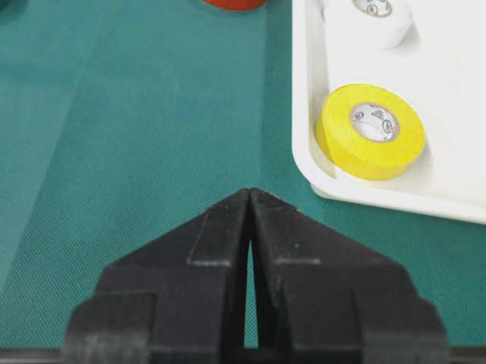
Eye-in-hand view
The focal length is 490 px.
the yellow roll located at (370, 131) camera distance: 13 inches
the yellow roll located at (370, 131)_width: 3 inches
